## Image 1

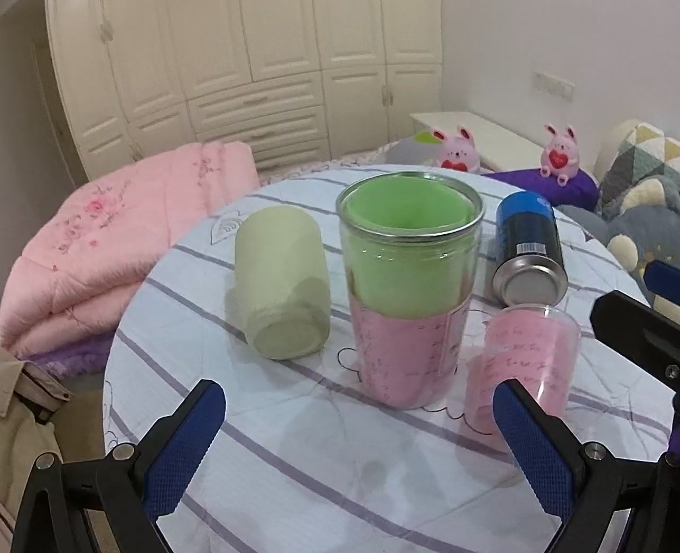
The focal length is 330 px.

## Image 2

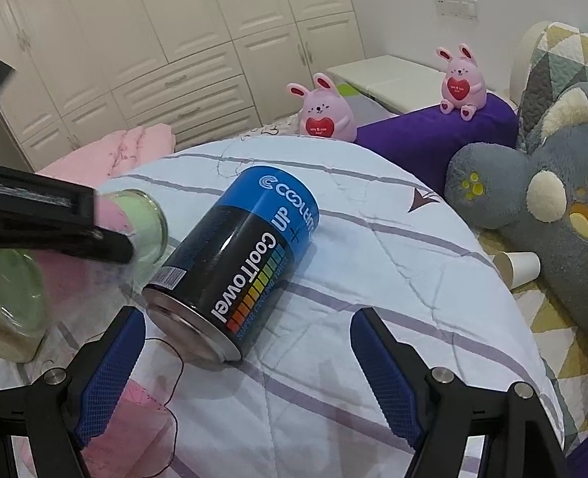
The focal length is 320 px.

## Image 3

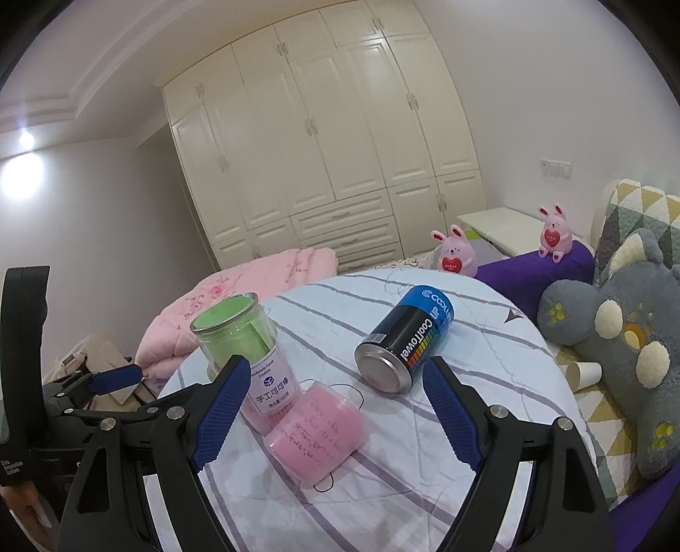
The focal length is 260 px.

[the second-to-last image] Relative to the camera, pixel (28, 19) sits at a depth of 1058 mm.
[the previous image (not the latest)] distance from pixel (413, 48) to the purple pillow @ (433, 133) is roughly 1038 mm
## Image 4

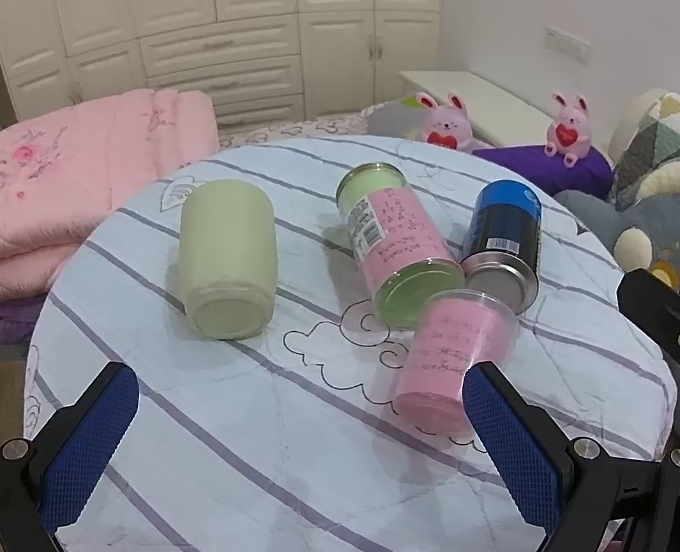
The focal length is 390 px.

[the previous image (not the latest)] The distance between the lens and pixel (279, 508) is 153 mm.
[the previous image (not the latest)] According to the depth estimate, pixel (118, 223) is 1990 mm from the camera.
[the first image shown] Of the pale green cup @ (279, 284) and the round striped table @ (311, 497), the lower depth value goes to the round striped table.
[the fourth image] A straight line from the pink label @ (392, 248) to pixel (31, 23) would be 2166 mm long.
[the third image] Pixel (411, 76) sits 1439 mm from the camera.
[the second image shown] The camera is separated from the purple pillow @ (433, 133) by 599 mm.
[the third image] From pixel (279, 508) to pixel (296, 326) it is 293 mm.
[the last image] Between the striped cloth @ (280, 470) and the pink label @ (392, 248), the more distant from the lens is the pink label.
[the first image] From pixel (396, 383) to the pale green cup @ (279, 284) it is 100 mm.
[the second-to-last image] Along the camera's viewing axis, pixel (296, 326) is 421 mm out.
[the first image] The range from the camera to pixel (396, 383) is 182 mm.
